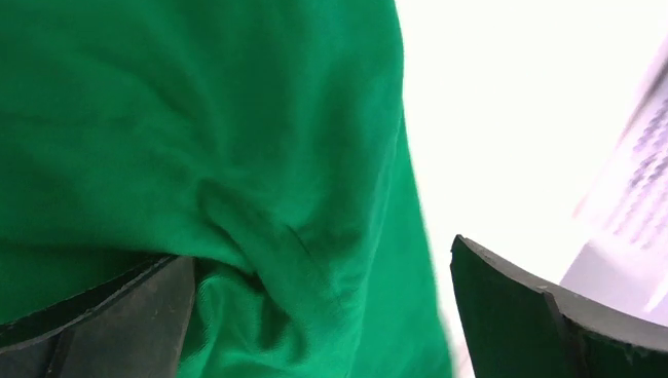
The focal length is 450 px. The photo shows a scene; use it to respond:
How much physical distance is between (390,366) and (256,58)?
10.30 inches

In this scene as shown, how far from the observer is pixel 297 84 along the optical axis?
0.442 ft

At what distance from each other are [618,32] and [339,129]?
272 millimetres

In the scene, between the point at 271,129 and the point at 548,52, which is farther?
the point at 548,52

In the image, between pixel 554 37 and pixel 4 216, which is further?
pixel 554 37

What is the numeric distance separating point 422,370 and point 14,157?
347 mm

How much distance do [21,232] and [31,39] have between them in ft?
0.150

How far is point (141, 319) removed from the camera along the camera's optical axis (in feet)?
0.340

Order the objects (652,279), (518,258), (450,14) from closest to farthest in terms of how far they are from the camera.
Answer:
1. (450,14)
2. (518,258)
3. (652,279)

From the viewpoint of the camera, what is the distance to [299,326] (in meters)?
0.170

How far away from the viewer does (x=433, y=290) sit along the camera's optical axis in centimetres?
30.5

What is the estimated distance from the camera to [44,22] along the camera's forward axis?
94 millimetres

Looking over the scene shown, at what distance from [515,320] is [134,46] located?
109 mm

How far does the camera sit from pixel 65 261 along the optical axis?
0.114 m

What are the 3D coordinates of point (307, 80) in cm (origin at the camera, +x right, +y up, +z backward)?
(-0.8, 3.3, -13.7)

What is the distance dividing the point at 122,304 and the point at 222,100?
2.40 inches

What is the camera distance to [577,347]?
2.92 inches

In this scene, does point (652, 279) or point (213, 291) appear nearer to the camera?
point (213, 291)

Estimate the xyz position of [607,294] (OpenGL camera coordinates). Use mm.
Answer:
(406, -156, -658)

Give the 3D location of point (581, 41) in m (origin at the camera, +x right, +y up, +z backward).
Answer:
(0.155, 0.092, -0.280)

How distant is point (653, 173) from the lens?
0.440 m

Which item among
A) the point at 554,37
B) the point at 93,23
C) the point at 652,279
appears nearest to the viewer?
the point at 93,23

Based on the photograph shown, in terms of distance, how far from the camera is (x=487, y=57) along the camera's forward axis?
21.5 centimetres
